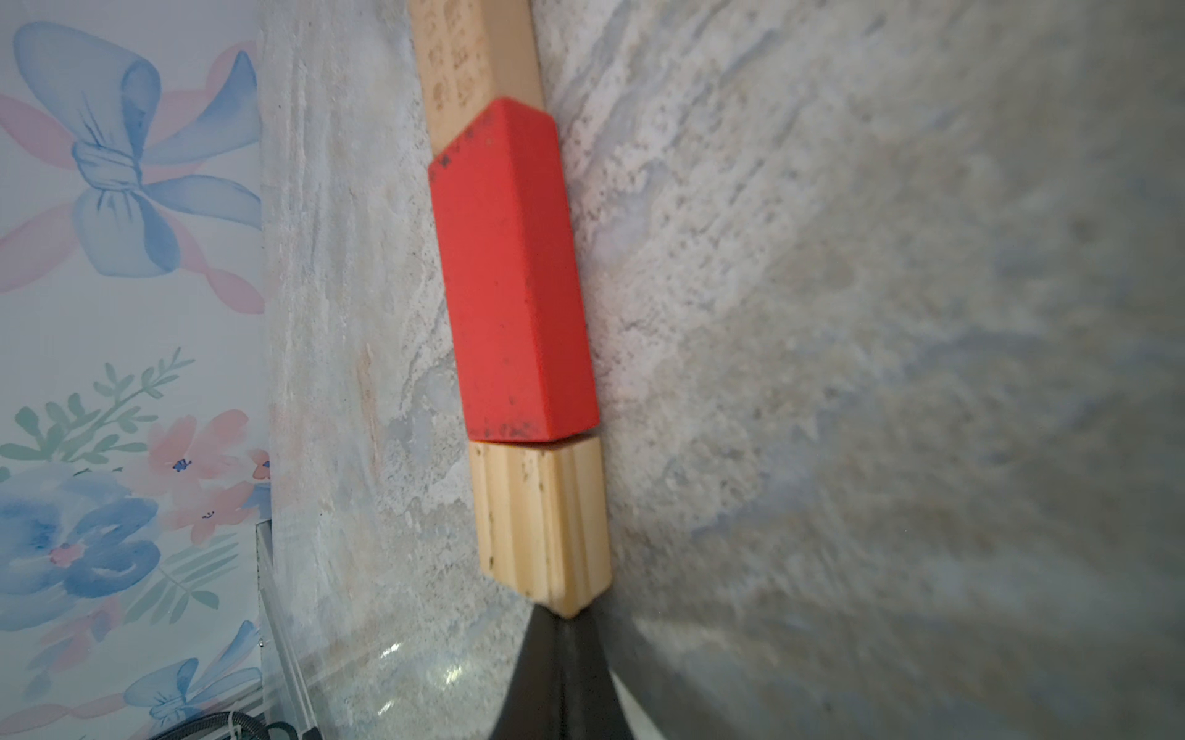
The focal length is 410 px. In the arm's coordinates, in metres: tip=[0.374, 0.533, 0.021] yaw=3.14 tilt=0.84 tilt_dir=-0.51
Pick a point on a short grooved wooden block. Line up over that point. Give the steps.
Short grooved wooden block: at (537, 484)
Where the gripper would land: (578, 599)
Gap right in the picture: about 0.004 m
Gap up in the picture: about 0.031 m
Picture right, in the arm's axes = (cos(yaw), sin(yaw)) = (cos(3.14), sin(3.14)) = (-1.000, 0.002)
Picture up, in the arm's axes = (-sin(yaw), cos(yaw)) = (-0.002, -1.000)
Move = gap right * picture right + gap up * picture up = 0.004 * (-1.000, 0.002) + 0.031 * (-0.002, -1.000) = (-0.004, -0.031) m
New position = tip + move = (0.374, 0.533) + (-0.004, -0.031) = (0.370, 0.502) m
Distance to move = sqrt((-0.004)^2 + (-0.031)^2) = 0.031 m
Lined up to begin with (within 0.02 m)? 0.031 >= 0.02, so no
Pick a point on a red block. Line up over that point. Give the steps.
Red block: at (500, 196)
Where the gripper would land: (578, 599)
Gap right in the picture: about -0.004 m
Gap up in the picture: about 0.083 m
Picture right, in the arm's axes = (cos(yaw), sin(yaw)) = (cos(3.14), sin(3.14)) = (-1.000, 0.002)
Picture up, in the arm's axes = (-sin(yaw), cos(yaw)) = (-0.002, -1.000)
Move = gap right * picture right + gap up * picture up = -0.004 * (-1.000, 0.002) + 0.083 * (-0.002, -1.000) = (0.004, -0.083) m
New position = tip + move = (0.374, 0.533) + (0.004, -0.083) = (0.378, 0.450) m
Distance to move = sqrt(0.004^2 + (-0.083)^2) = 0.083 m
Lined up to begin with (within 0.02 m)? 0.083 >= 0.02, so no
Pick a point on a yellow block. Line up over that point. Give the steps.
Yellow block: at (475, 37)
Where the gripper would land: (578, 599)
Gap right in the picture: about -0.010 m
Gap up in the picture: about 0.112 m
Picture right, in the arm's axes = (cos(yaw), sin(yaw)) = (cos(3.14), sin(3.14)) = (-1.000, 0.002)
Picture up, in the arm's axes = (-sin(yaw), cos(yaw)) = (-0.002, -1.000)
Move = gap right * picture right + gap up * picture up = -0.010 * (-1.000, 0.002) + 0.112 * (-0.002, -1.000) = (0.010, -0.112) m
New position = tip + move = (0.374, 0.533) + (0.010, -0.112) = (0.384, 0.421) m
Distance to move = sqrt(0.010^2 + (-0.112)^2) = 0.112 m
Lined up to begin with (within 0.02 m)? 0.112 >= 0.02, so no
